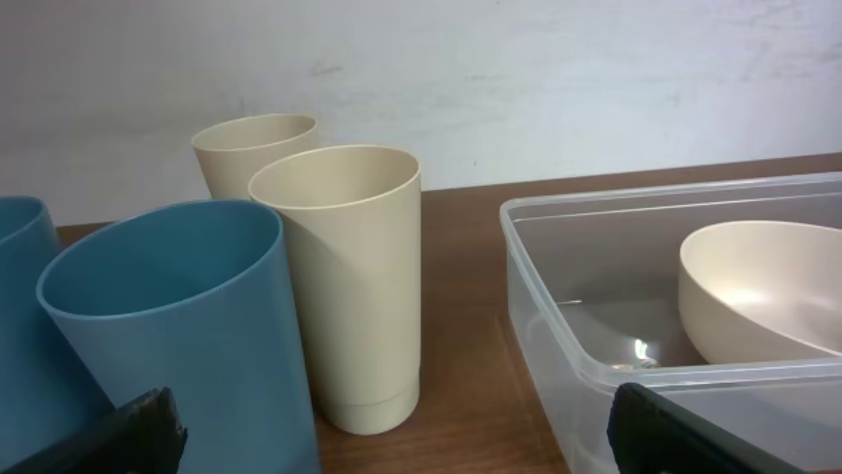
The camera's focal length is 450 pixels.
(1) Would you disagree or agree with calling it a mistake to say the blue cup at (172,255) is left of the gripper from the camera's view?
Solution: Disagree
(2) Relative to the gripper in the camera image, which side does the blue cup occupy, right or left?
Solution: Left
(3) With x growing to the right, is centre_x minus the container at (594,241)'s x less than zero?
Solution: Yes
